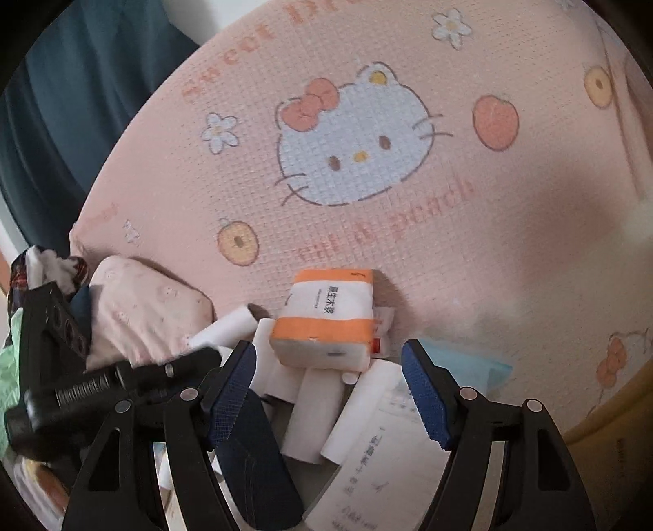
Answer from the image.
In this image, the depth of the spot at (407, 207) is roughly 28 centimeters.
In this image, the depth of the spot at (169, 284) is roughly 39 centimeters.
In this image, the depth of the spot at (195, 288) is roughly 41 centimeters.
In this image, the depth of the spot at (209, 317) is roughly 39 centimeters.
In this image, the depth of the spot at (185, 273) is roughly 40 centimeters.
